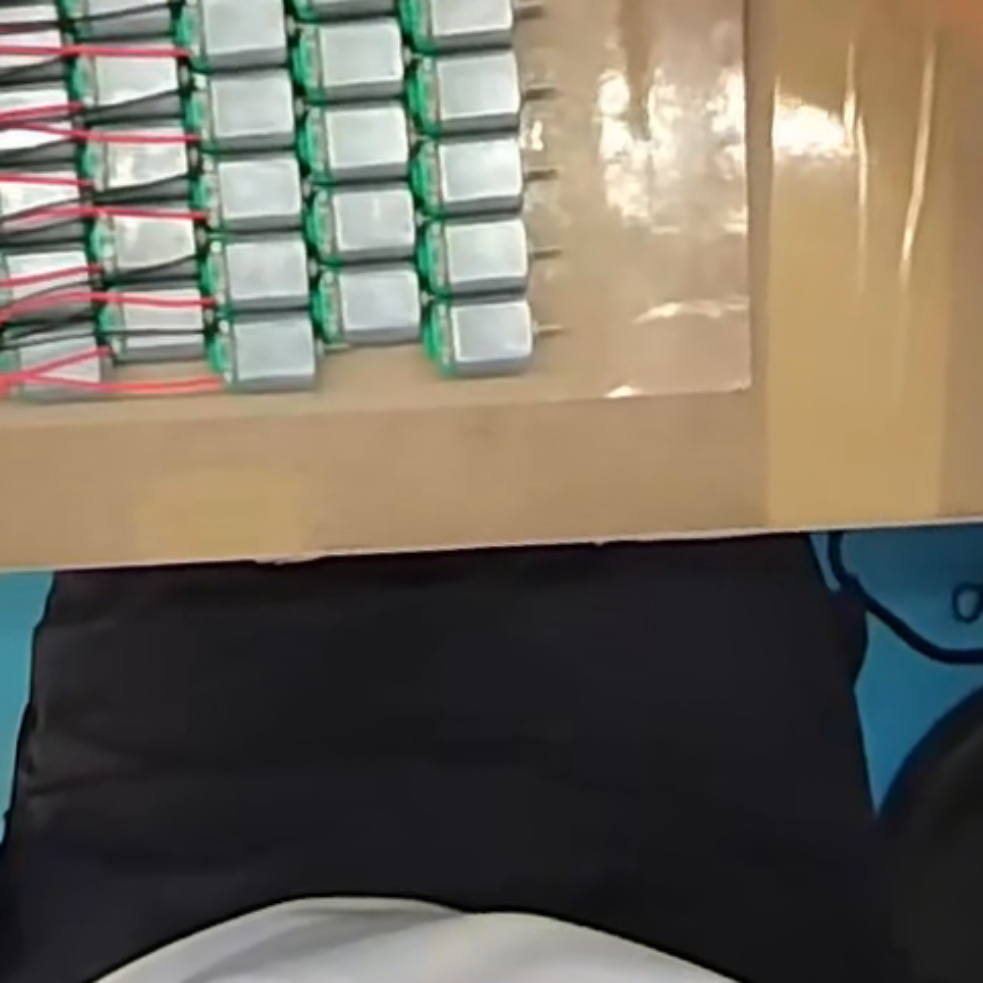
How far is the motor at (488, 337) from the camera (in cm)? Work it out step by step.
Opposite edges: (422, 336), (539, 333)
Physical size: about 3.0 cm
Size in the image = sqrt((539 - 422)^2 + (336 - 333)^2) = 117 px
Focal length: about 1290 px
Distance = focal length * physical size / size in the image = 1290 * 3.0 / 117 = 33.1 cm
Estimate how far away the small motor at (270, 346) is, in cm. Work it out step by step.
Opposite edges: (210, 351), (317, 351)
Physical size: about 2.7 cm
Size in the image = 317 - 210 = 107 px
Distance = focal length * physical size / size in the image = 1290 * 2.7 / 107 = 32.6 cm
